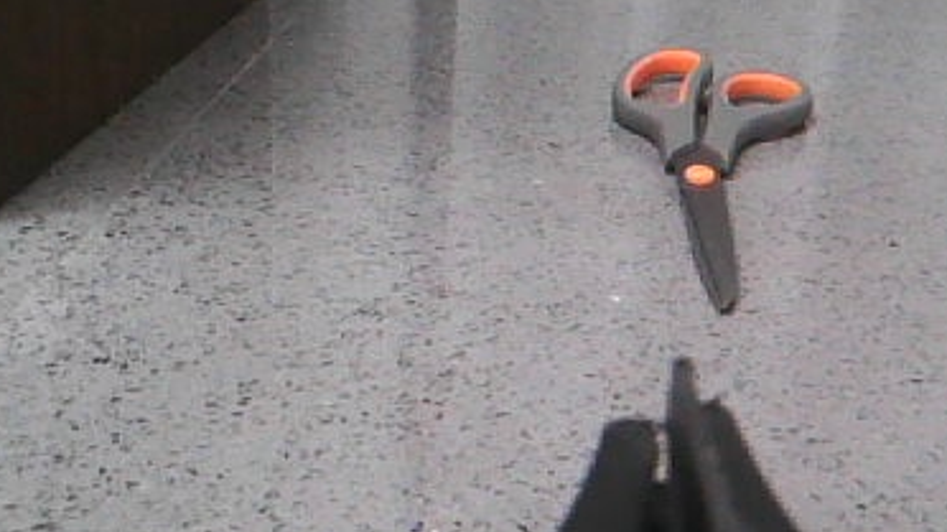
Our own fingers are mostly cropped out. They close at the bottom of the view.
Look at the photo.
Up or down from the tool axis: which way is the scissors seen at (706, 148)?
down
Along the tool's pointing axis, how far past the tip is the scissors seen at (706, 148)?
about 31.6 cm
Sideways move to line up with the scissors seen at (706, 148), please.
right by 1.4 cm
